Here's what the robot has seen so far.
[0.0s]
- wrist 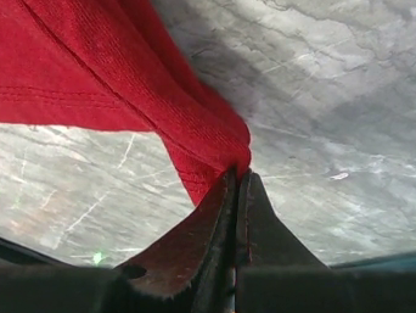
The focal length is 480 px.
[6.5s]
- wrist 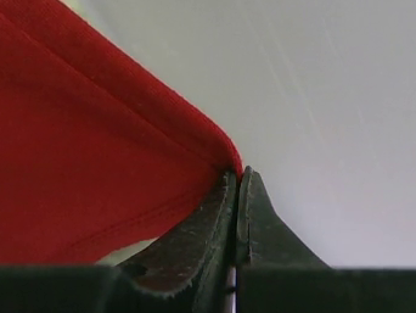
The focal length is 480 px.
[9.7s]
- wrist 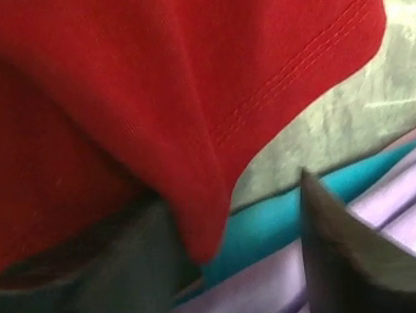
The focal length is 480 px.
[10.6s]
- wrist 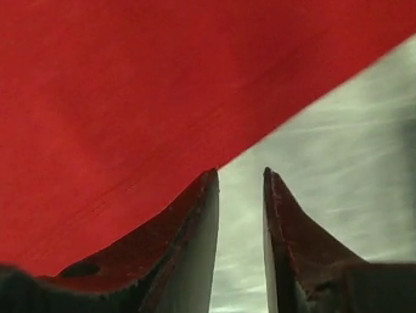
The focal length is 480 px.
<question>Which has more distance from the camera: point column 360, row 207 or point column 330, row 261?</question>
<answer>Point column 360, row 207</answer>
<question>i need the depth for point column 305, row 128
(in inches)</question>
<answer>7.5 in</answer>
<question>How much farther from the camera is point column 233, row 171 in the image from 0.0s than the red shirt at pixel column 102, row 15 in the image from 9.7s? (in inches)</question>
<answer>1.5 in</answer>
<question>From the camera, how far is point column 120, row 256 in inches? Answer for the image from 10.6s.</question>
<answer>3.4 in</answer>
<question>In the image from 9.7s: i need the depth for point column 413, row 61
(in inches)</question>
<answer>8.0 in</answer>
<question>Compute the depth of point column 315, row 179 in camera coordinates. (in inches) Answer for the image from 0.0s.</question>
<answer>7.6 in</answer>
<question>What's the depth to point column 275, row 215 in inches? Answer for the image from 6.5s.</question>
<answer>4.1 in</answer>
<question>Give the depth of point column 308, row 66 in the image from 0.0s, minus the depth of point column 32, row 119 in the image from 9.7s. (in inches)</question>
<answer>1.2 in</answer>
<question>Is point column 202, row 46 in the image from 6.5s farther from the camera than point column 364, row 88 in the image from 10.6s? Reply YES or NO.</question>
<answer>YES</answer>
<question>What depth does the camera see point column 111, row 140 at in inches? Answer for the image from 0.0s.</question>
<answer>8.2 in</answer>
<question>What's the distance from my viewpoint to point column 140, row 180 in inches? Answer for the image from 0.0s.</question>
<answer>9.3 in</answer>
